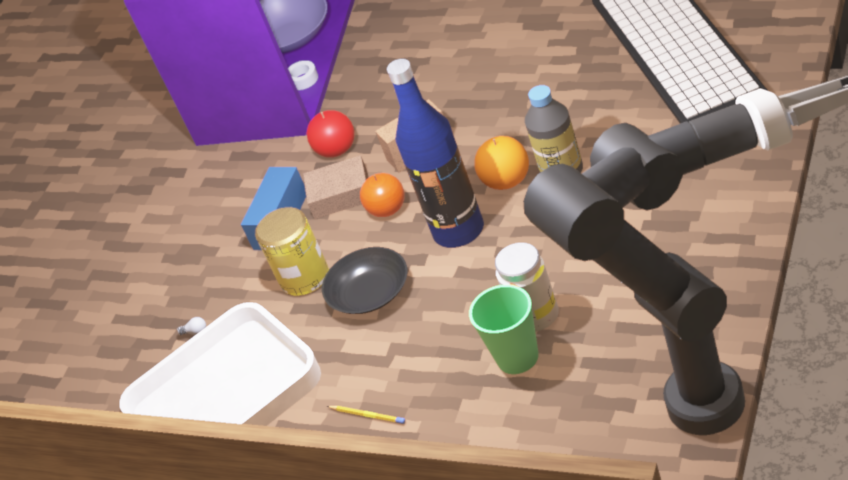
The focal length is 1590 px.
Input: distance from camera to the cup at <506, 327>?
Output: 2.05 m.
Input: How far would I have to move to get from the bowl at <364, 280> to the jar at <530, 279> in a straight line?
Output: 0.31 m.
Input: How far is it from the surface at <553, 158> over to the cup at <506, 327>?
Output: 0.29 m.
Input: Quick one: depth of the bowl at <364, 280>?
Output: 2.22 m.
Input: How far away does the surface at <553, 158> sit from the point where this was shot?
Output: 2.22 m.
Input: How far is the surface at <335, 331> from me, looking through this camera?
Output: 2.17 m.
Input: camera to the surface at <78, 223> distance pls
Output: 2.50 m.
